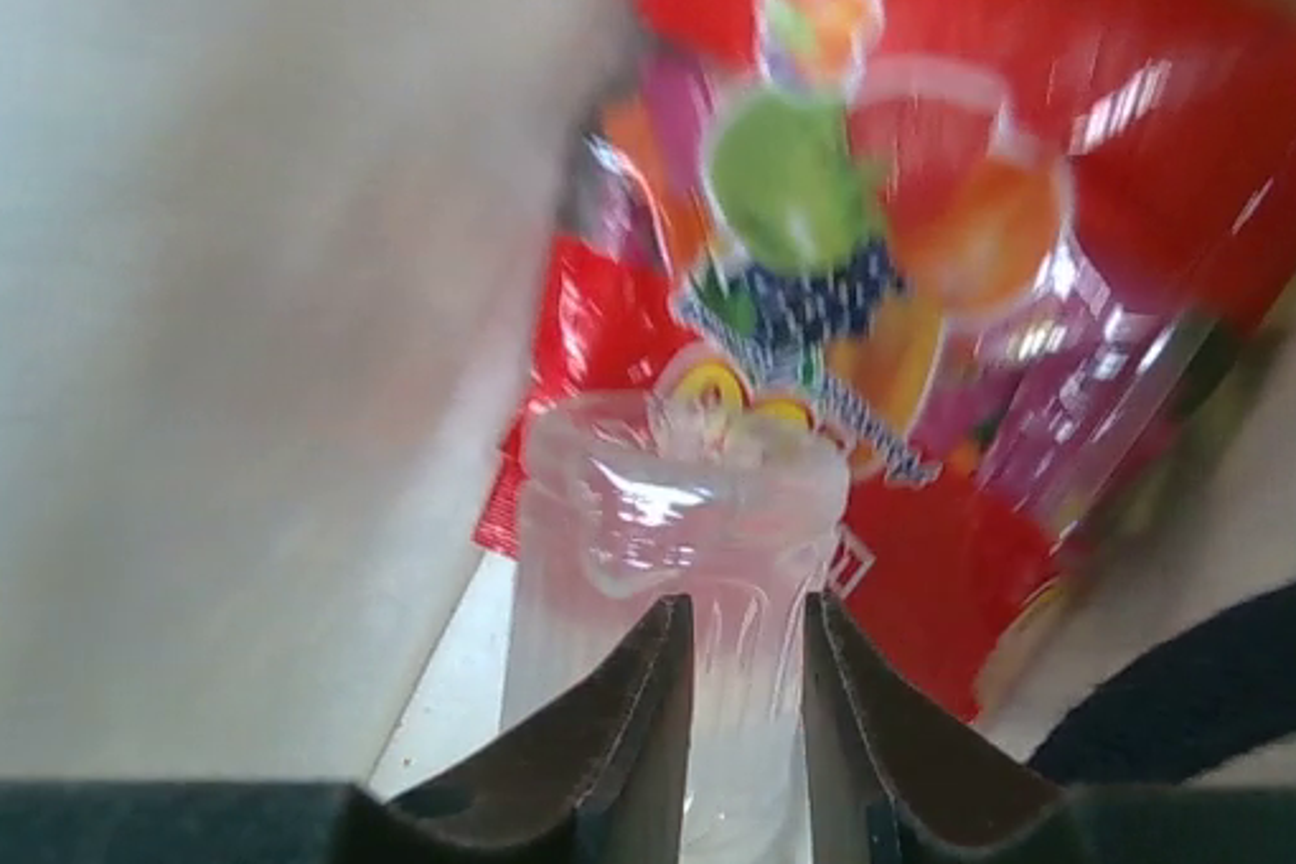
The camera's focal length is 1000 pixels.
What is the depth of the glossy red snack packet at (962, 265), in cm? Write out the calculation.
Real size ~ 12.5 cm
Endpoints: (634, 87), (1199, 395)
Apparent size = sqrt((1199 - 634)**2 + (395 - 87)**2) = 643 px
Distance from the camera = focal length * real size / apparent size = 1000 * 12.5 / 643 = 19.4 cm
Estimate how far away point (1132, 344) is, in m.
0.183
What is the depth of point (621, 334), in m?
0.219
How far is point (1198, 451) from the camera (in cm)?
18.4
